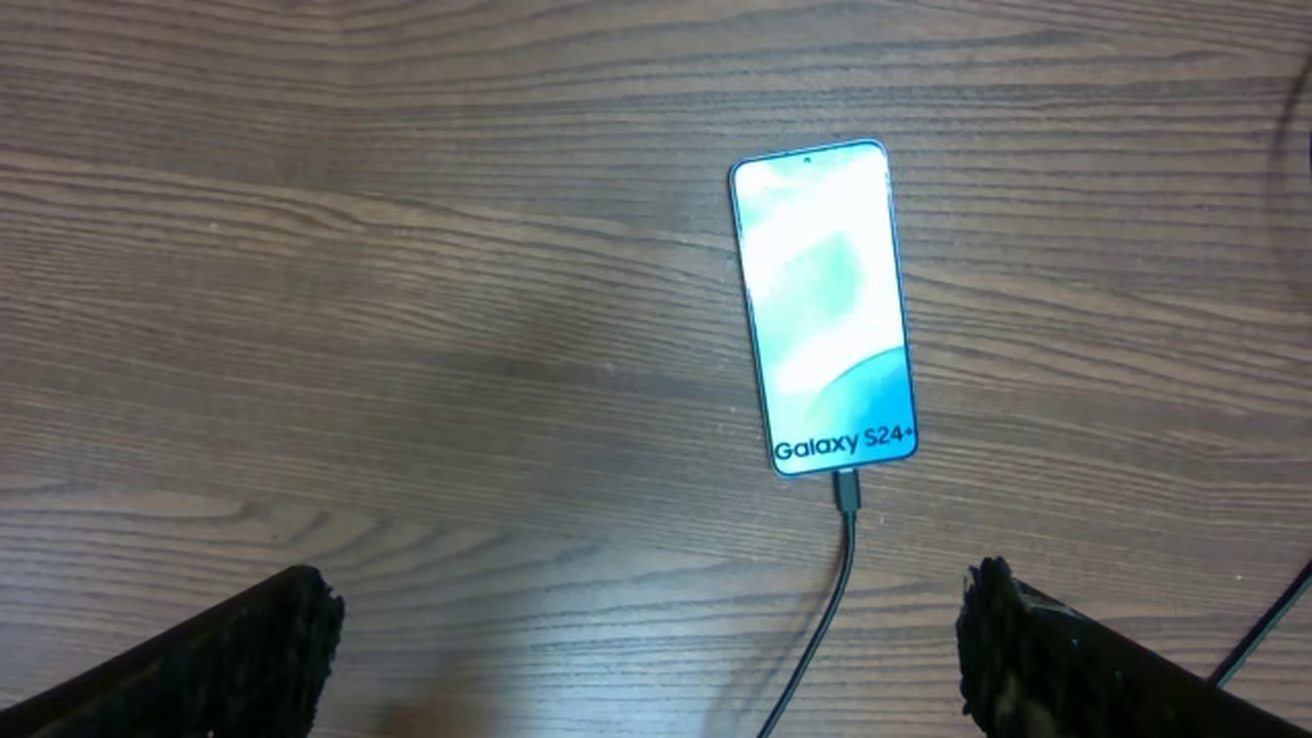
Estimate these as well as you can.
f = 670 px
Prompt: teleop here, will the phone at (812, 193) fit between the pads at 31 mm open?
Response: no

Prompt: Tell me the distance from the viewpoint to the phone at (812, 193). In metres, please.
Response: roughly 0.319 m

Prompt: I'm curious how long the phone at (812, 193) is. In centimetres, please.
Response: roughly 15.7 cm

